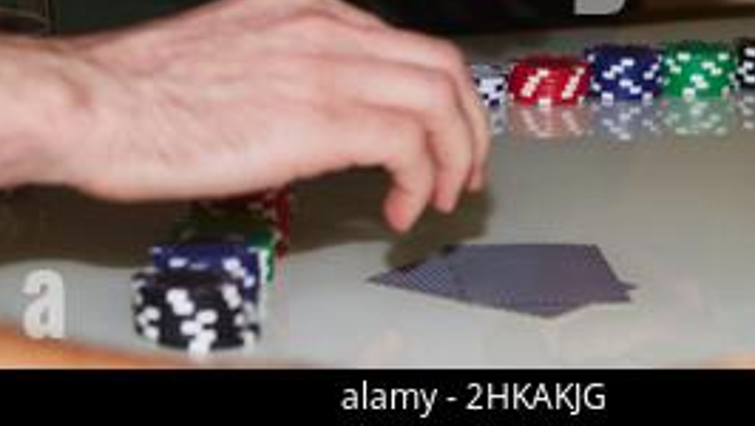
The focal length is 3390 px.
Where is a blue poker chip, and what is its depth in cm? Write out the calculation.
Pixel: (211, 259)
Edge pixels: (151, 251), (262, 271)
Span in the image = √((262 − 151)² + (271 − 251)²) = 113 px
Real span ≈ 3.8 cm
Distance from the camera = focal length × real span ÷ span in the image = 3390 × 3.8 ÷ 113 = 114.0 cm
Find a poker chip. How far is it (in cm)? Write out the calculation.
Pixel: (194, 310)
Edge pixels: (134, 296), (259, 325)
Span in the image = √((259 − 134)² + (325 − 296)²) = 128 px
Real span ≈ 4.3 cm
Distance from the camera = focal length × real span ÷ span in the image = 3390 × 4.3 ÷ 128 = 113.9 cm
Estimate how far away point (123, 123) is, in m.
1.116
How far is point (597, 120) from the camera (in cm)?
143.5
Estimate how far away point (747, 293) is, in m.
1.195
